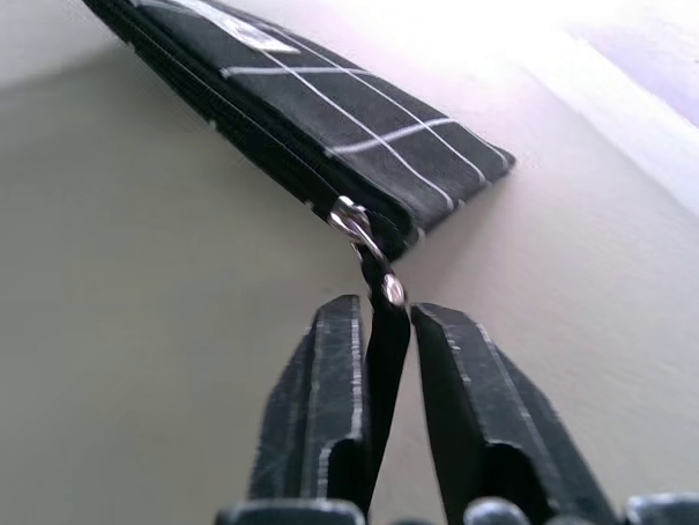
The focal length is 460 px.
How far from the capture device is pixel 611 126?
21.4 cm

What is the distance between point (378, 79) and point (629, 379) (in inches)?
5.29

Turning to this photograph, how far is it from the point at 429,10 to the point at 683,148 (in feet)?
0.505

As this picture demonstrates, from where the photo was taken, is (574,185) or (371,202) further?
(574,185)

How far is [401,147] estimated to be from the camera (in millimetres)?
128

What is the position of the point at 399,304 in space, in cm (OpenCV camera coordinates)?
(1.0, 0.8, 9.0)

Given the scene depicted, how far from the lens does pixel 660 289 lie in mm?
163

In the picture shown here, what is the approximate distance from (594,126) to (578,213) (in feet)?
0.196

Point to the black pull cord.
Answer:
(387, 319)

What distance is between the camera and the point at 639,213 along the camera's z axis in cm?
18.4

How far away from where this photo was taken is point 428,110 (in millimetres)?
168

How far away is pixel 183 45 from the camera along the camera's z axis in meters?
0.139

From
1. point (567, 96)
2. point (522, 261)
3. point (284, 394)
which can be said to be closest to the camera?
point (284, 394)

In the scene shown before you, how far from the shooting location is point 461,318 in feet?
0.269

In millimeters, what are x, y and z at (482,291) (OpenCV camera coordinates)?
(46, 10, 158)

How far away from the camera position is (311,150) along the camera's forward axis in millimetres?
106

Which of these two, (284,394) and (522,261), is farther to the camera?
(522,261)

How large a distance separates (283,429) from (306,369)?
10 mm
